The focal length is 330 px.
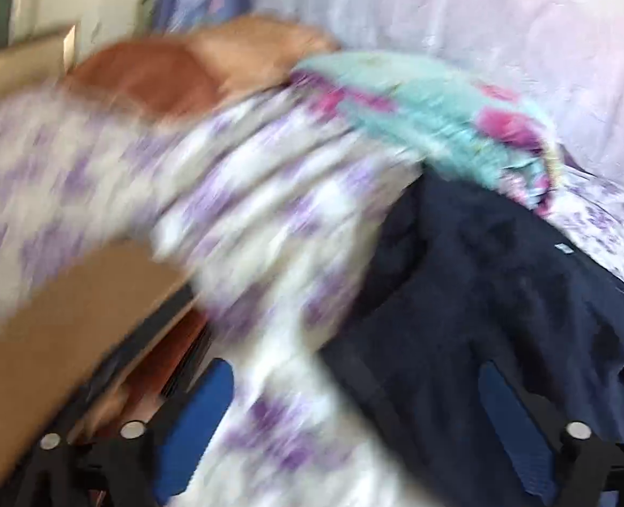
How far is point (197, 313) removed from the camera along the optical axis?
176 mm

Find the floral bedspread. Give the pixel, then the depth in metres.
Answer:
(273,223), 0.261 metres

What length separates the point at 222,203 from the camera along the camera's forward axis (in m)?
0.274

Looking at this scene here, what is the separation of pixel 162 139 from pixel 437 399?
14.13 inches

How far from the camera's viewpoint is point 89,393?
0.107 m

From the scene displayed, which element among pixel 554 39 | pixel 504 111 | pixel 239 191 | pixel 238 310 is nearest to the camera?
pixel 238 310

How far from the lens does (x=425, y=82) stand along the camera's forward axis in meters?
0.422

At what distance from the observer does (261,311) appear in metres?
0.202

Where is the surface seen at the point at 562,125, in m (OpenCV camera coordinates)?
(0.589, -0.327, 0.581)

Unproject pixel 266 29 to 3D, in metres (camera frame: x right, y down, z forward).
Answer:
(-0.108, -0.454, 0.552)

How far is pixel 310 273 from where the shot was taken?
0.235 m

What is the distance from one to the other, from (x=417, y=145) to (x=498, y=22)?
0.481m

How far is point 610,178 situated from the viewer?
544 mm

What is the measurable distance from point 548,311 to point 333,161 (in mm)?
266

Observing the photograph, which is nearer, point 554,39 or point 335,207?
point 335,207

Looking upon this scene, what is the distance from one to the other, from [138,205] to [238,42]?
37.0 centimetres

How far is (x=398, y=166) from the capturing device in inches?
15.49

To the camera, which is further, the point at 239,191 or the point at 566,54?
the point at 566,54
